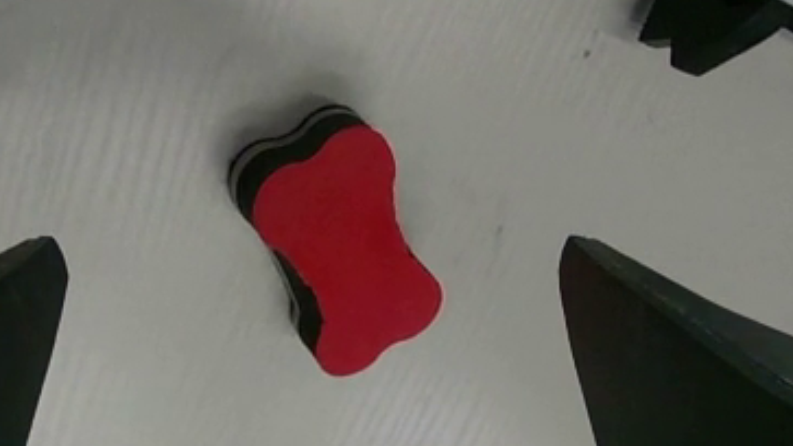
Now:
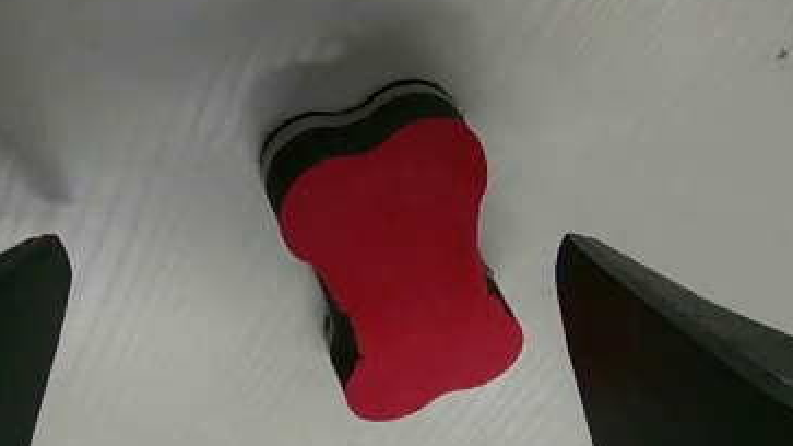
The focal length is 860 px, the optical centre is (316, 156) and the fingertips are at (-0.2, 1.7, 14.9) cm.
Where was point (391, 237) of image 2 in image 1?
[335, 221]
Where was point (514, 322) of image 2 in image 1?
[434, 281]
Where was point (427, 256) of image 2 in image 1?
[362, 235]
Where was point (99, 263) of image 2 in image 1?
[101, 273]
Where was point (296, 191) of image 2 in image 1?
[261, 195]
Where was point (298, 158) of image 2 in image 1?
[259, 171]
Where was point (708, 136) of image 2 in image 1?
[548, 119]
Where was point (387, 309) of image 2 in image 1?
[339, 280]
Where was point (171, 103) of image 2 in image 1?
[156, 145]
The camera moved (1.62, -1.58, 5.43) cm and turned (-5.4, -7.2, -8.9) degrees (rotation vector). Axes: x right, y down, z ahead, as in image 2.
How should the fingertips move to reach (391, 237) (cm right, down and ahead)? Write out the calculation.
Same point in image 1: (335, 221)
Lens distortion: small
With the camera's turn undone = (335, 221) rotated by (5.4, 7.2, 8.9) degrees = (439, 151)
Shift in y = 151 - 237 = -86 px
Pixels from centre = 151 - 156 = -5 px
Depth = (focal length * move down - pixels from centre * move ahead) / shift = (860 * (-1.58) - (-5) * 5.43) / (-86) = (-1358.8 - (-27.15)) / (-86) = -1331.65 / (-86) = 15.5 cm
Right of the camera = (x - centre x) * depth / focal length = (391 - 316) * 15.5 / 860 = 1.4 cm
Down from the camera = (y - centre y) * depth / focal length = (237 - 156) * 15.5 / 860 = 1.5 cm
Offset = (right, down, depth) - fingertips = (1.4, 1.5, 15.5) - (-0.2, 1.7, 14.9) = (1.6, -0.2, 0.6) cm
Between the fingers? maybe
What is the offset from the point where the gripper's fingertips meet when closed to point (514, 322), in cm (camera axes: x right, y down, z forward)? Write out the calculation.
Same point in image 1: (434, 281)
Lens distortion: small
With the camera's turn undone = (434, 281) rotated by (5.4, 7.2, 8.9) degrees = (529, 227)
Shift in y = 227 - 322 = -95 px
Pixels from centre = 227 - 156 = 71 px
Depth = (focal length * move down - pixels from centre * move ahead) / shift = (860 * (-1.58) - 71 * 5.43) / (-95) = (-1358.8 - 385.53) / (-95) = -1744.33 / (-95) = 18.4 cm
Right of the camera = (x - centre x) * depth / focal length = (514 - 316) * 18.4 / 860 = 4.2 cm
Down from the camera = (y - centre y) * depth / focal length = (322 - 156) * 18.4 / 860 = 3.6 cm
Offset = (right, down, depth) - fingertips = (4.2, 3.6, 18.4) - (-0.2, 1.7, 14.9) = (4.4, 1.9, 3.5) cm
Between the fingers? no
